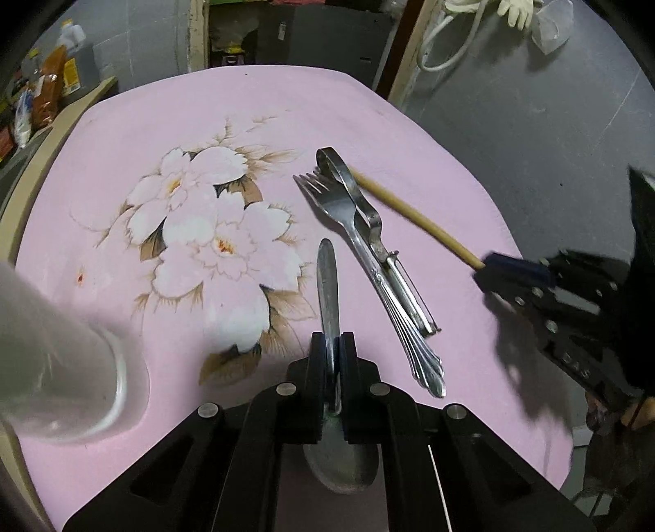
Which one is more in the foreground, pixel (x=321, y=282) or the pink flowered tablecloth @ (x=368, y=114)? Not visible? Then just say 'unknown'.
pixel (x=321, y=282)

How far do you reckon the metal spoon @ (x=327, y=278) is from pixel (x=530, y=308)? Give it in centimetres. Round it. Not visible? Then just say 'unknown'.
13 cm

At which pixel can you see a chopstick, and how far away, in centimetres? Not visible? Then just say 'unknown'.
(x=409, y=213), 17 cm

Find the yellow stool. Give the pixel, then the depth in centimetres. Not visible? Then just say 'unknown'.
unknown

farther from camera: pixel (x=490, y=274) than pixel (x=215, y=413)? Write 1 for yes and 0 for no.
1

